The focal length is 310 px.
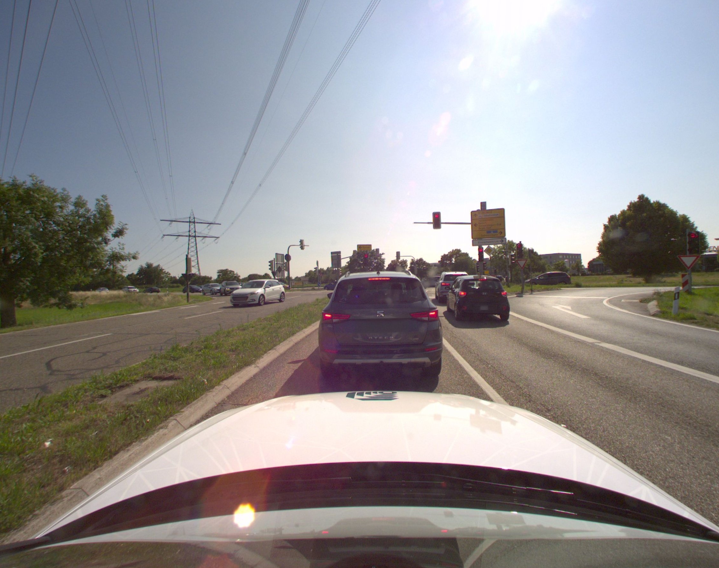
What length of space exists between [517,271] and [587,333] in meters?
66.6

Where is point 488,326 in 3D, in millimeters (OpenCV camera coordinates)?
(3667, 1193, 8724)

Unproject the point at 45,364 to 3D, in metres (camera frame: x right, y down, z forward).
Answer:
(-5.75, 1.45, 5.89)

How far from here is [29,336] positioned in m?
8.80

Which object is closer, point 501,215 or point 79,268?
point 79,268

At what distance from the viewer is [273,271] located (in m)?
33.3

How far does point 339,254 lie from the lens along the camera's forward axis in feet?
171

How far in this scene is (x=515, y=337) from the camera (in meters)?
7.26

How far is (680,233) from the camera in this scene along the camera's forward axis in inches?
1298

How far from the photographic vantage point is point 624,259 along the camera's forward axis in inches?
1422

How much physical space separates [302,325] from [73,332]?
6.78 m

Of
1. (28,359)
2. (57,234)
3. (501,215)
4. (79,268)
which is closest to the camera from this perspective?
(28,359)

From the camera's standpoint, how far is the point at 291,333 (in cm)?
771

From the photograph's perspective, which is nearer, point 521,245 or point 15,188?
point 15,188

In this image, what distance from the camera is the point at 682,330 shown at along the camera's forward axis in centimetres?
779

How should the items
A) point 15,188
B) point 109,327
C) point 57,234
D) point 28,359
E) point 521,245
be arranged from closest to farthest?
point 28,359
point 109,327
point 15,188
point 57,234
point 521,245

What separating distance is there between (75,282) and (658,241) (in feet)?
168

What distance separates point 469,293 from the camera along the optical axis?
9.85 m

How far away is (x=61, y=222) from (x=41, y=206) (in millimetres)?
875

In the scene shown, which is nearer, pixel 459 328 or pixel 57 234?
pixel 459 328

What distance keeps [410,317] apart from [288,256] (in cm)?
3464

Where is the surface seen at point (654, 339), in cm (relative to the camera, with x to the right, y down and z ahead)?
(659, 122, 679)

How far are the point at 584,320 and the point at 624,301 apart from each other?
6915mm
